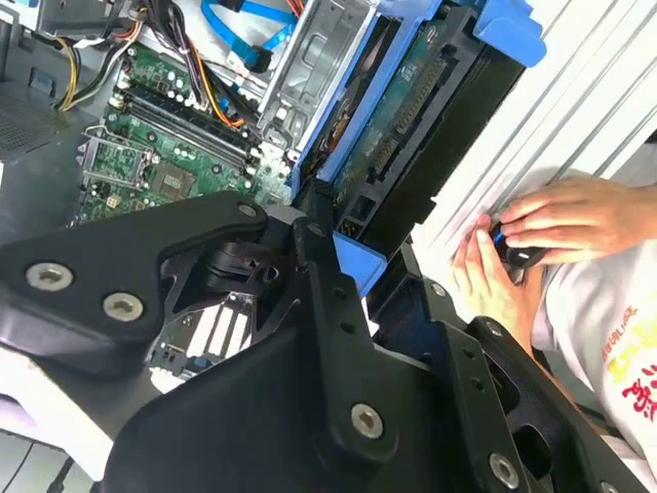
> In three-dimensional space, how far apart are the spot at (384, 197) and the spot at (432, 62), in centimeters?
Around 4.0 centimeters, point to point.
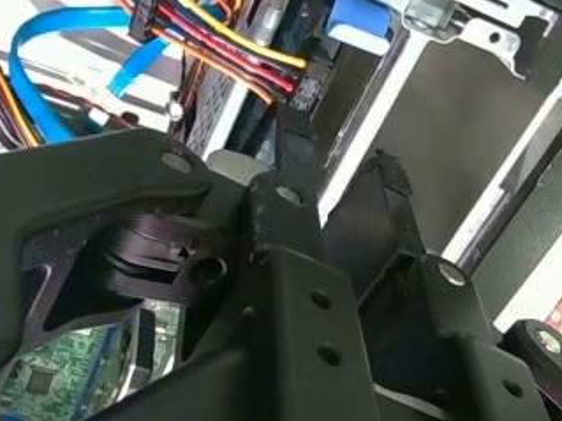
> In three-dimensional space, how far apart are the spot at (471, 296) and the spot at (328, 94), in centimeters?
Around 9.7 centimeters, point to point.
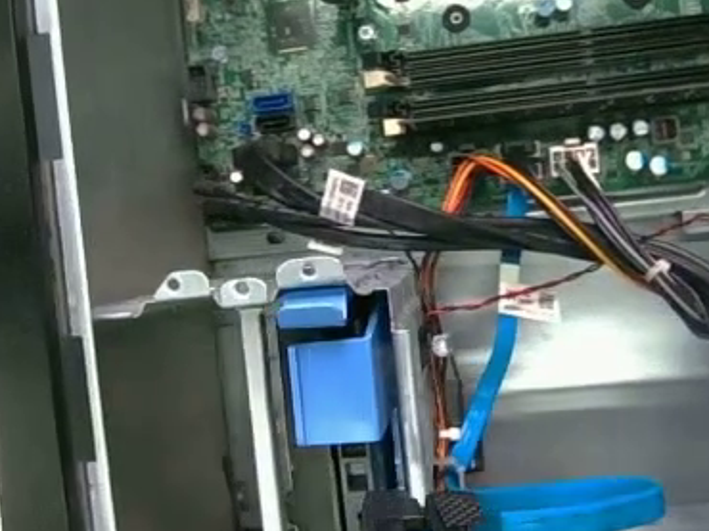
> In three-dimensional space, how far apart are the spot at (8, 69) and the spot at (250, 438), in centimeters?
Around 21.9 centimeters, point to point.
